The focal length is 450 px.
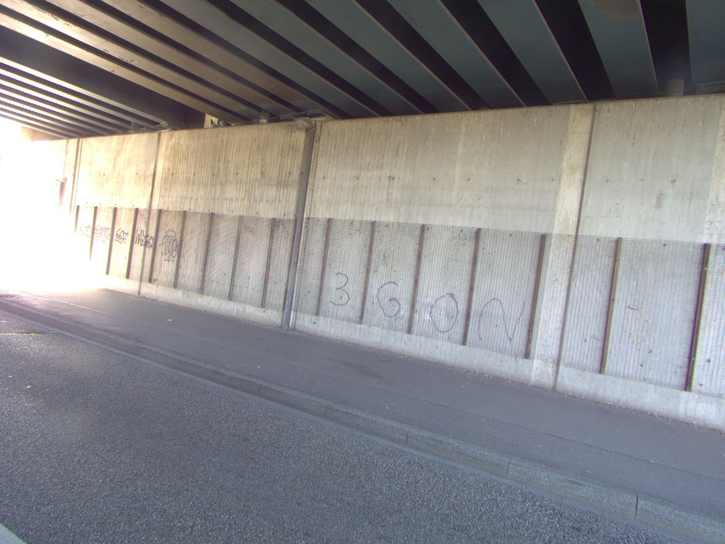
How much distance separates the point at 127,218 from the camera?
13046 mm

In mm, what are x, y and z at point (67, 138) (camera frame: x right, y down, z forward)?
(-11583, -5059, 17287)

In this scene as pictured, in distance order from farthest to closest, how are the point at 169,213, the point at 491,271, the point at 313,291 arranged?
1. the point at 169,213
2. the point at 313,291
3. the point at 491,271

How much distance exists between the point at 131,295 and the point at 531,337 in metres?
10.8

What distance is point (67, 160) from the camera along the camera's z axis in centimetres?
1500

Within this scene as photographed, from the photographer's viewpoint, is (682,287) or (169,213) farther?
(169,213)

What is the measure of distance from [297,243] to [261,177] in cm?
199

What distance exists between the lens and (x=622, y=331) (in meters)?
6.83

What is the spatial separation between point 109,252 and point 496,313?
11.5m

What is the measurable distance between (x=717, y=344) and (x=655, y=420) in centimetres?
132

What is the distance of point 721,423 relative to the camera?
6.19 metres

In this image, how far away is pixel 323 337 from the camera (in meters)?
9.32

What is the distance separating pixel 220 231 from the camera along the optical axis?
11.1 m

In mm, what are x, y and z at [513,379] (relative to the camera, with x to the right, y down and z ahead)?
(2495, 1721, 7480)

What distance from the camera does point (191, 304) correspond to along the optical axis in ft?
37.4

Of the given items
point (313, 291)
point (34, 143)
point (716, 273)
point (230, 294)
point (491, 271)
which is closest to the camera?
point (716, 273)

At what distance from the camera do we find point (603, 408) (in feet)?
21.5

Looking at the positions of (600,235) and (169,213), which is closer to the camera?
(600,235)

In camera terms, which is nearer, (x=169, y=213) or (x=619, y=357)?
(x=619, y=357)

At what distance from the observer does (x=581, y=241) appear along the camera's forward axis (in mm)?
7204

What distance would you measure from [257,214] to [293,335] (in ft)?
10.0

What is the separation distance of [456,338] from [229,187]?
666 cm

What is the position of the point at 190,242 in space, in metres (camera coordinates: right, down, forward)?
(-4.54, -0.75, 11.63)
